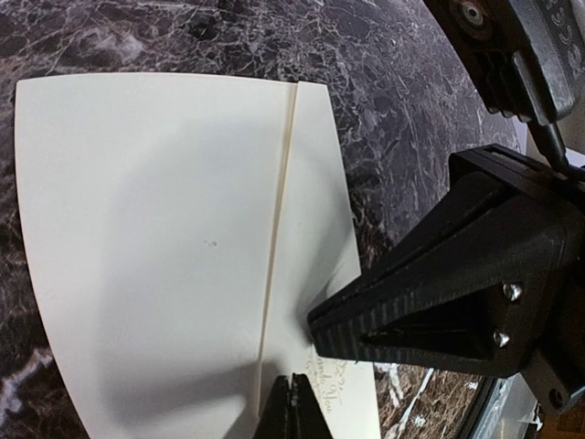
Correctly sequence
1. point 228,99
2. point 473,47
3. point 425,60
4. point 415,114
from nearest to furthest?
point 473,47 < point 228,99 < point 415,114 < point 425,60

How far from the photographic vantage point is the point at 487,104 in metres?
0.08

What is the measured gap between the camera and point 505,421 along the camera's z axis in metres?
0.30

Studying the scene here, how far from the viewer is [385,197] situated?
14.1cm

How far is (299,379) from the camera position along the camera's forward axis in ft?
0.28

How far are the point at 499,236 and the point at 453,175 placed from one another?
5.6cm

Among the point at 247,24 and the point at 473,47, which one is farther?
the point at 247,24

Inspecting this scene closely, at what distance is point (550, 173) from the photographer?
8.3cm

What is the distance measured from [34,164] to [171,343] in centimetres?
5.9

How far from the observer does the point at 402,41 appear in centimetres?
17.9

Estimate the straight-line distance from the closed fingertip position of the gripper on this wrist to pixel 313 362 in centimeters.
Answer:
1.4

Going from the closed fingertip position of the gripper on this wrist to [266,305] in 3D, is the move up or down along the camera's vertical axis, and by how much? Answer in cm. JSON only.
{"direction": "up", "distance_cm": 2.8}

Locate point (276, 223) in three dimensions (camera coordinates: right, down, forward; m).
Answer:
(-0.003, 0.001, 0.100)

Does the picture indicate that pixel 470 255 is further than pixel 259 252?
No

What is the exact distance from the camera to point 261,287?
3.74 inches

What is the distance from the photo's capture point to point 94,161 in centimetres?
6.9

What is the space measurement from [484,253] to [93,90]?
114 millimetres

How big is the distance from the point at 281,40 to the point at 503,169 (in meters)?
0.10

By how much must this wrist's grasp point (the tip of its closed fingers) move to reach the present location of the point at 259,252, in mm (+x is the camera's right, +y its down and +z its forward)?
(-10, -44, 3)

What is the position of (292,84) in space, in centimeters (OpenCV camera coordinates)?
(0.3, -5.2, 11.2)

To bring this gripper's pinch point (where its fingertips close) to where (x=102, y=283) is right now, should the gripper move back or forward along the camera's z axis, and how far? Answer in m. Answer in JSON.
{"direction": "back", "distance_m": 0.024}

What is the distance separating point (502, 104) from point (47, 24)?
0.436ft

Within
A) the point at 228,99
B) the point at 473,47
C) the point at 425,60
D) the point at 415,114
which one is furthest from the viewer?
the point at 425,60

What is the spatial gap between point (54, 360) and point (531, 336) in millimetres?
138

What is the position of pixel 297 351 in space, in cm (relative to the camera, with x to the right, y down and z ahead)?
(0.4, 4.4, 10.1)

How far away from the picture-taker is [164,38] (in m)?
0.08

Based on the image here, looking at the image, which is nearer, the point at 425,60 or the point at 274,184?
the point at 274,184
